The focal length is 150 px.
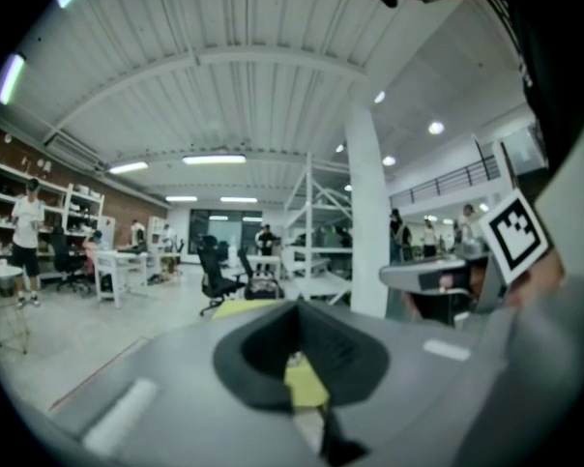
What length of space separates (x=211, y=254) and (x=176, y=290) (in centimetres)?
185.0

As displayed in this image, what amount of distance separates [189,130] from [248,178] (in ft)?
7.09

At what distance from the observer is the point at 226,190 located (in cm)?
458.6

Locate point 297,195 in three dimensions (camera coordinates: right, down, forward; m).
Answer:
(0.086, -0.613, 2.306)

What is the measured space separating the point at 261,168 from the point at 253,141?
103.0 cm

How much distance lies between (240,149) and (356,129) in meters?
2.27

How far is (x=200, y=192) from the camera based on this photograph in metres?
4.38

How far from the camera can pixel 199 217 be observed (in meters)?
4.97

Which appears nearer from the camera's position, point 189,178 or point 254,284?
point 254,284

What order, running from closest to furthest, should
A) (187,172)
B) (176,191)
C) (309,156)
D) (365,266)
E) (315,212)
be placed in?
(365,266), (309,156), (315,212), (187,172), (176,191)

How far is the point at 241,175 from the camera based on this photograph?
375.3cm

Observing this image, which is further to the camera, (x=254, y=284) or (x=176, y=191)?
(x=176, y=191)

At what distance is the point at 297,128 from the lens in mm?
2032

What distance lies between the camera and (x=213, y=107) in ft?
4.95

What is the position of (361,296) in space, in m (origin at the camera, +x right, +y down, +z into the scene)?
(0.598, 0.550, 1.138)

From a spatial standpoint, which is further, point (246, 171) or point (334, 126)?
point (246, 171)

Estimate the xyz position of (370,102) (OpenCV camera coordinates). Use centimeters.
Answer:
(94.2, -156.8, 124.8)

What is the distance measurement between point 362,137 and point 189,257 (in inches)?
244.83

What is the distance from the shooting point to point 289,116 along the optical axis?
1.78 m

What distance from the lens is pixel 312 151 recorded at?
264.8cm

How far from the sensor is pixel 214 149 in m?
2.50

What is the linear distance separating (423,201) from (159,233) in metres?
11.01

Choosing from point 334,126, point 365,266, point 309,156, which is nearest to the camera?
point 365,266
